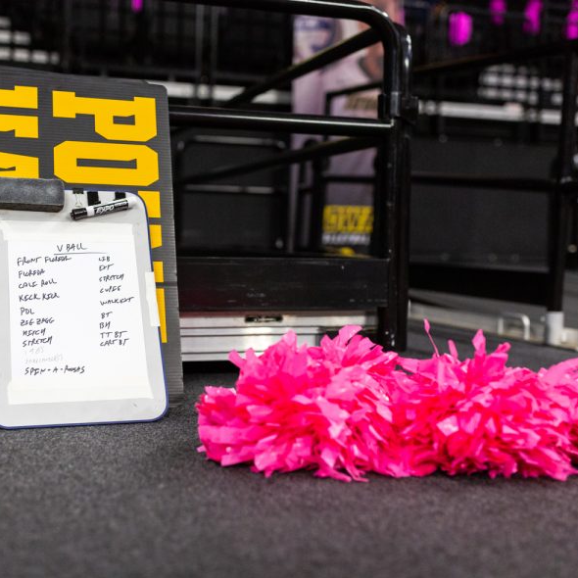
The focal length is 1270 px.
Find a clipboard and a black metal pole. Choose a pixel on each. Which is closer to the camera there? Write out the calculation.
Clipboard: at (70, 307), depth: about 177.9 cm
Black metal pole: at (395, 220), depth: about 222.3 cm
Comparison: 177.9 < 222.3
Closer to the camera: clipboard
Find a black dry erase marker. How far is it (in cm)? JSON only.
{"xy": [100, 209], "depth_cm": 182.6}
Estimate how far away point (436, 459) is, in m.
1.546
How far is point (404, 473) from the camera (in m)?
1.534
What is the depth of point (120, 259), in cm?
182.5
